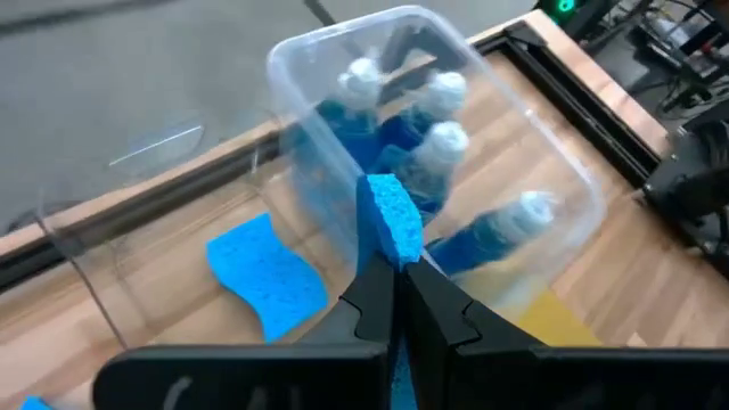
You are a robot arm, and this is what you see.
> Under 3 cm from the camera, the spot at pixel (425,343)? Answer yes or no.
no
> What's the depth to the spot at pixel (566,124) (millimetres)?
574 mm
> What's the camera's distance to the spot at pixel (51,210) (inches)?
12.3 in
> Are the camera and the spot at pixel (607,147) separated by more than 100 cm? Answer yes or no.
no
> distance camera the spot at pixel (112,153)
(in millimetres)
1227 mm
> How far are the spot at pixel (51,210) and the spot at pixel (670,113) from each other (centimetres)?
276.3 cm
